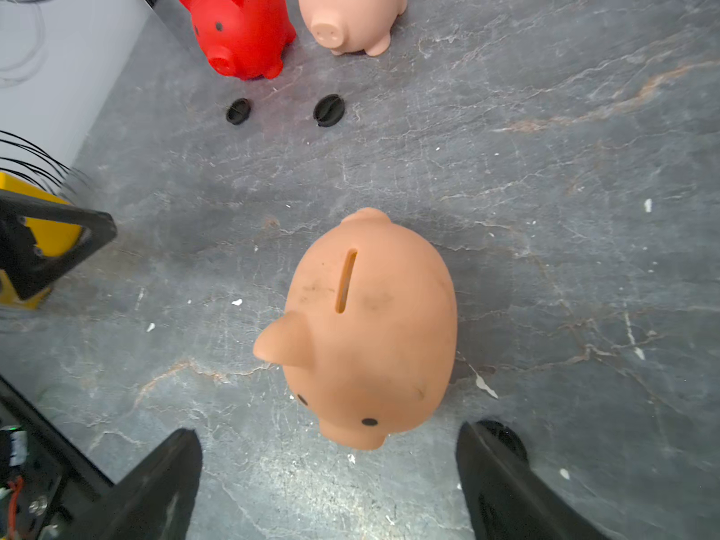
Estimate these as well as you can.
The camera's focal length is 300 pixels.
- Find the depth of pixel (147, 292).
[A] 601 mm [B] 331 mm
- [B]
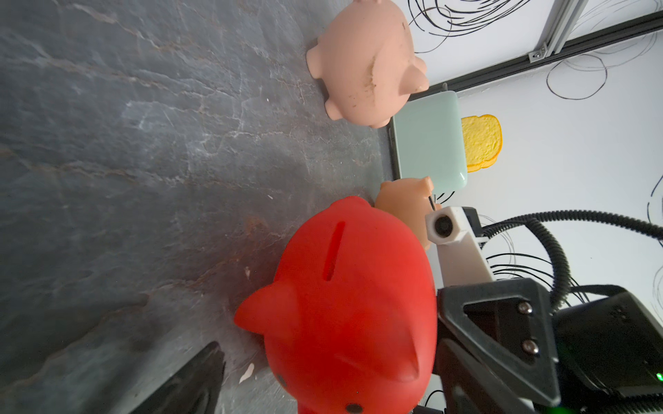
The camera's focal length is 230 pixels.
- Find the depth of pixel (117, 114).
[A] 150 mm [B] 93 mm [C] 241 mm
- [B]
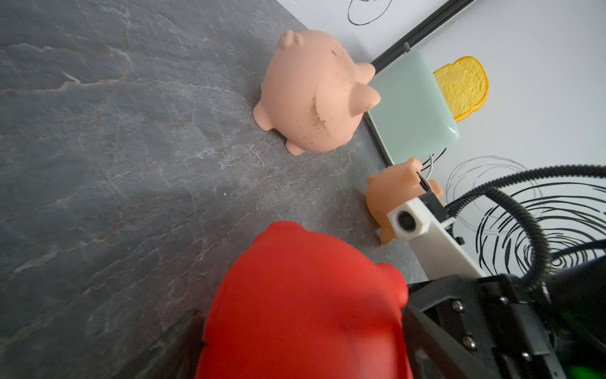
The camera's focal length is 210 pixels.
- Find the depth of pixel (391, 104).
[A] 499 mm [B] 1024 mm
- [A]
